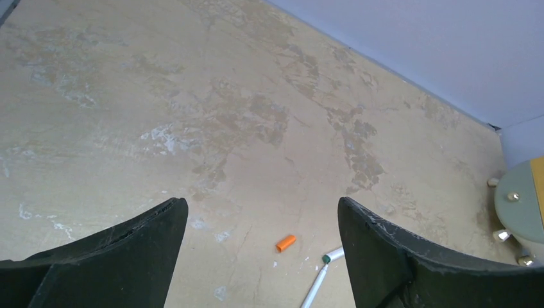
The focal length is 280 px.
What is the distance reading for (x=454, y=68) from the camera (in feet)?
2.21

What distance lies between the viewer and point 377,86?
0.63 m

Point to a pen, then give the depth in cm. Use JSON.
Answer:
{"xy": [317, 285], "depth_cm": 40.6}

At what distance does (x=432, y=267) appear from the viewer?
0.203ft

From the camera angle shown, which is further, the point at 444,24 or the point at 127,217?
the point at 444,24

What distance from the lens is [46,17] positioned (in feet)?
1.16

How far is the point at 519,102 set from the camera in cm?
75.2

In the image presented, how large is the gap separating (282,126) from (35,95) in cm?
33.2

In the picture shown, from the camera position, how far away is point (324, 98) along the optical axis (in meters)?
0.54

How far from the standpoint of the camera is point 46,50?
1.125 ft

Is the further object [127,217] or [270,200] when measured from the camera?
[270,200]

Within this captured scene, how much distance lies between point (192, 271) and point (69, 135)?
0.22m

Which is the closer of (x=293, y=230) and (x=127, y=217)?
(x=127, y=217)

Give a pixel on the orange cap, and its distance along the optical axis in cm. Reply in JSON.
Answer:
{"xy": [286, 243], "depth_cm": 40.2}

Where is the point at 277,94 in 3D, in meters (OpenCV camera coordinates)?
(0.003, -0.110, 0.489)

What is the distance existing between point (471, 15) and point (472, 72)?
0.573 ft

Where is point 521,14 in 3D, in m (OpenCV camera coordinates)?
(0.479, -0.277, 0.534)

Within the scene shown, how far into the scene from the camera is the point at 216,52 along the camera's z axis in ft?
1.50

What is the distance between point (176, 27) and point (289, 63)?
8.10 inches
